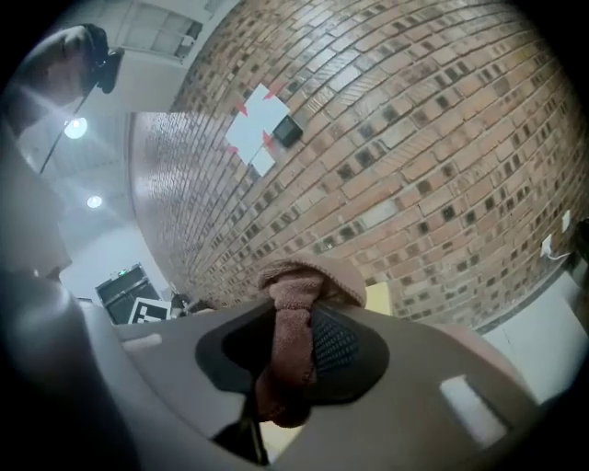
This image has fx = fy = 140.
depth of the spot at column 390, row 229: 42.5 cm.
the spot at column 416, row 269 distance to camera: 42.1 cm.
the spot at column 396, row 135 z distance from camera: 31.5 cm.
